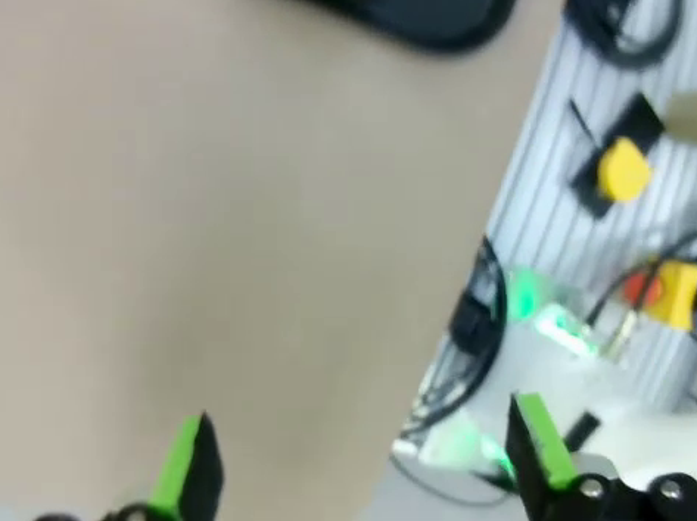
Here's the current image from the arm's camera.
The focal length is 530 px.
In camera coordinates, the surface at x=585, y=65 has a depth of 52.6 cm.
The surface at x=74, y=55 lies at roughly 28.9 cm from the camera.
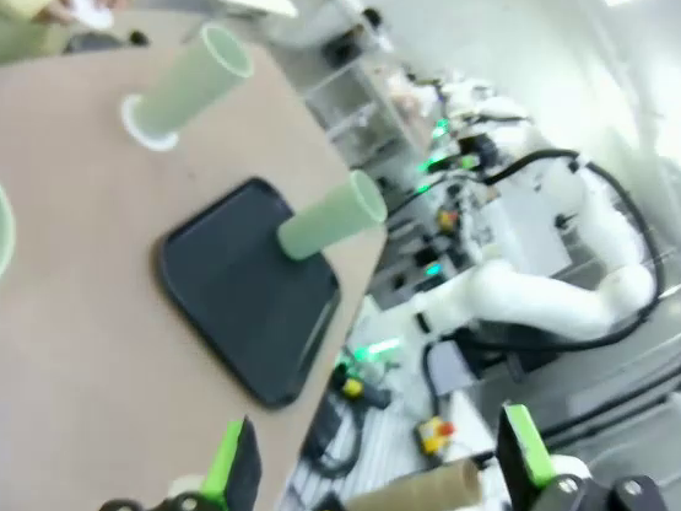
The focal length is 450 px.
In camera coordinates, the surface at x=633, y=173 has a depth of 370.4 cm.
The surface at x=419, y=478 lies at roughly 70.1 cm from the camera.
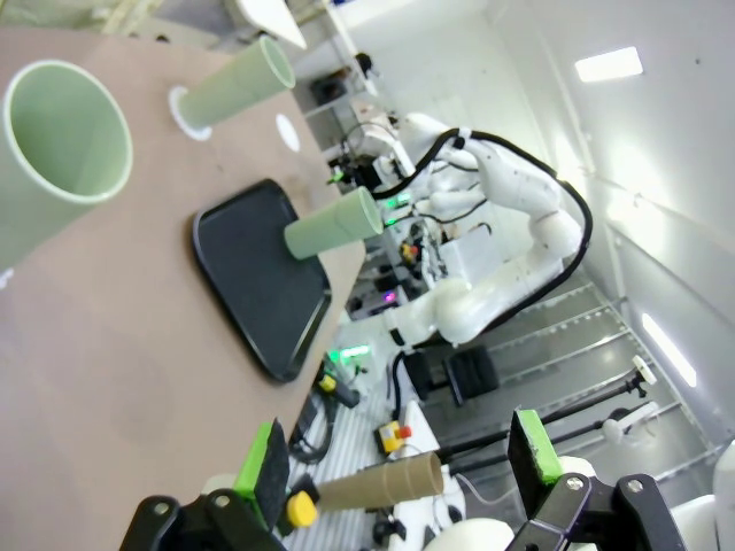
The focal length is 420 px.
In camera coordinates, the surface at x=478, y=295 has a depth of 99.3 cm.
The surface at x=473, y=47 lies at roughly 424.7 cm from the camera.
